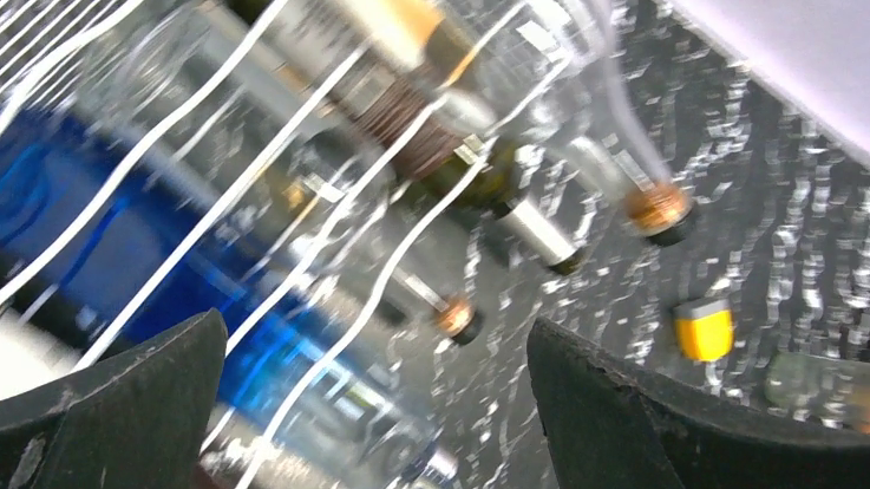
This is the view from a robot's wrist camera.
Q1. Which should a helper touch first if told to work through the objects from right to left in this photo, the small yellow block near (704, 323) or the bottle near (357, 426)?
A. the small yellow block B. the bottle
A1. A

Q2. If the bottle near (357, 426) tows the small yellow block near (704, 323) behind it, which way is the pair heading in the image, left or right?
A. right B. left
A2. B

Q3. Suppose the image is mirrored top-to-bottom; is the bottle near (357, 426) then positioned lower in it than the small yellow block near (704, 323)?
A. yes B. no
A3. B

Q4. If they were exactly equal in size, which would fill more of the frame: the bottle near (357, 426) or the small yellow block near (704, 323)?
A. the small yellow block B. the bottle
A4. B

